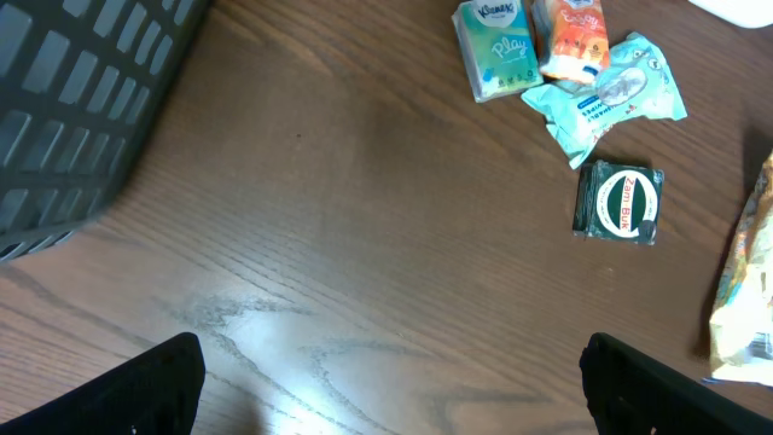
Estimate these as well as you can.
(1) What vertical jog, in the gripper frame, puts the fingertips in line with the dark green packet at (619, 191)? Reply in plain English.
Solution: The up/down offset of the dark green packet at (619, 191) from the tool axis, in the end effector's frame, is 50 mm down.
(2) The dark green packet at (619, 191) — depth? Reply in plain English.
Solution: The camera is 322 mm from the dark green packet at (619, 191).
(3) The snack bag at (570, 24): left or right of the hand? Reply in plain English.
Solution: For the snack bag at (570, 24), it's right.
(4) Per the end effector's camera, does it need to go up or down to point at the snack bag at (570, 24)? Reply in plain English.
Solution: It's up.
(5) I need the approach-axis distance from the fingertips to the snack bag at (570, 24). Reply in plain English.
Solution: Approx. 252 mm.
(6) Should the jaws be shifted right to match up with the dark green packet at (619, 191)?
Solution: yes
